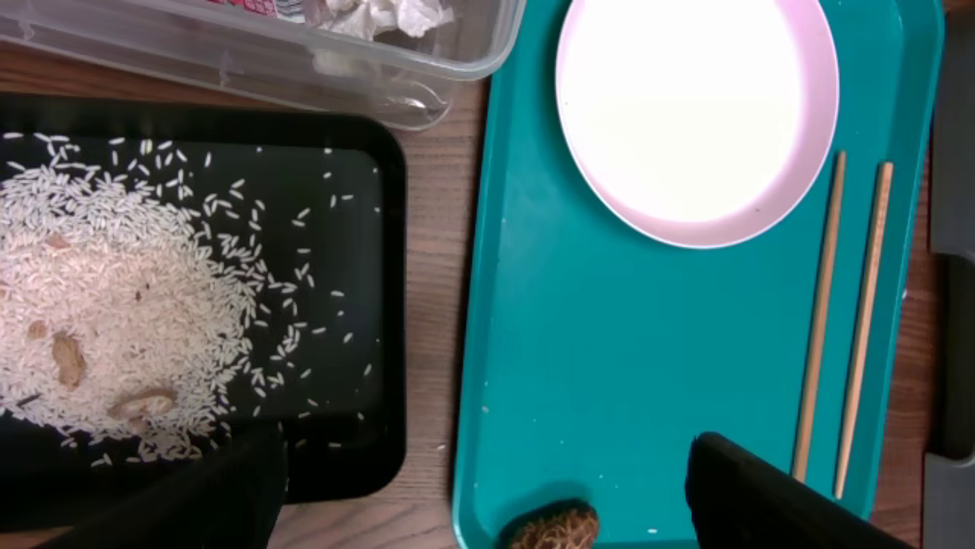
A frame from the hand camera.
**Fingertips to the teal tray at x=637, y=336: how far?**
~237 mm

**What's the left-right and up-down distance between where the gripper is pointing and the black tray at x=55, y=490?**
213 mm left and 129 mm down

**left shift needed to align gripper with the brown food scrap at x=66, y=349?**
yes

**How far past the fingertips, in the pointing direction, is the black tray at x=55, y=490?**
~99 mm

**Project the fingertip-to-brown food scrap at x=66, y=349 vector onto the approach axis: how long is it?**
~127 mm

